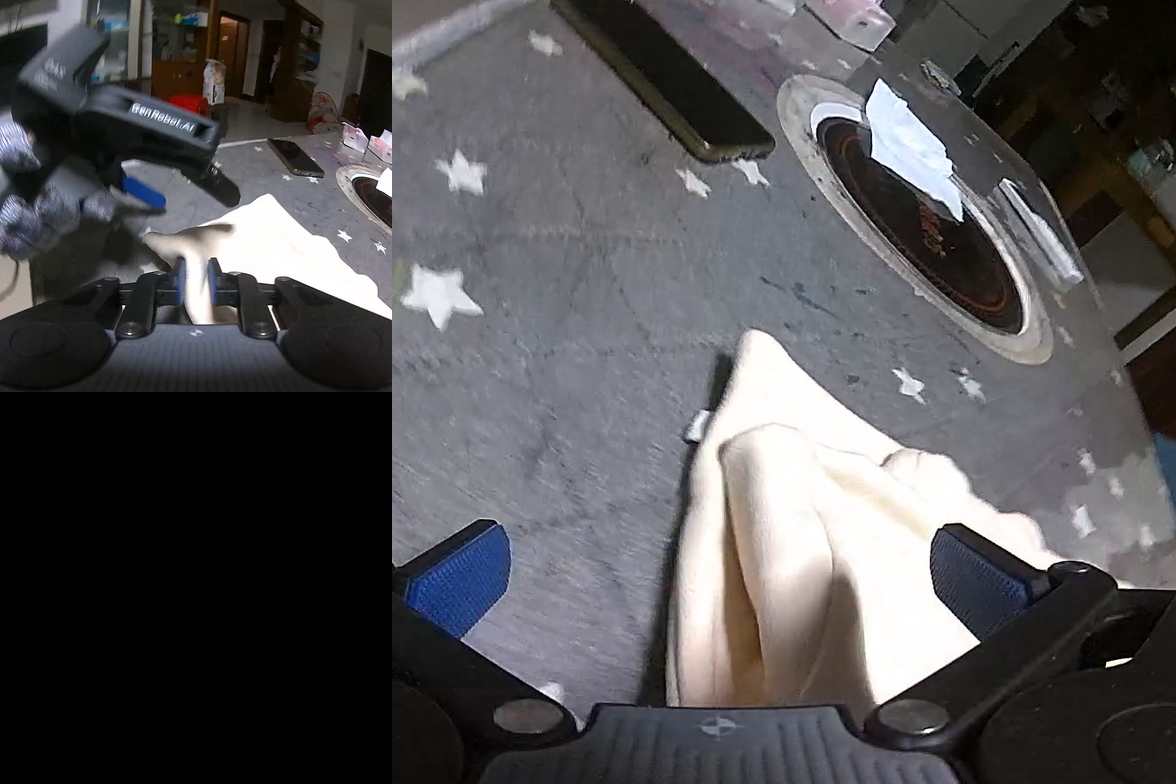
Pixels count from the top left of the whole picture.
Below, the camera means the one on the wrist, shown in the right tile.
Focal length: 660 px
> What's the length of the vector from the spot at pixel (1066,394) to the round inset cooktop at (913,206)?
about 8.0in
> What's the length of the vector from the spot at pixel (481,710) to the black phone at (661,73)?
about 14.5in
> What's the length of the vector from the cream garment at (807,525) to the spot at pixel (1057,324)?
about 19.7in
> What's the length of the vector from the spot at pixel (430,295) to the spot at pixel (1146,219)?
about 98.9in
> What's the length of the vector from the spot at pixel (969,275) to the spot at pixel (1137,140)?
about 132.2in
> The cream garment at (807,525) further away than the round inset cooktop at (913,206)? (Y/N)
N
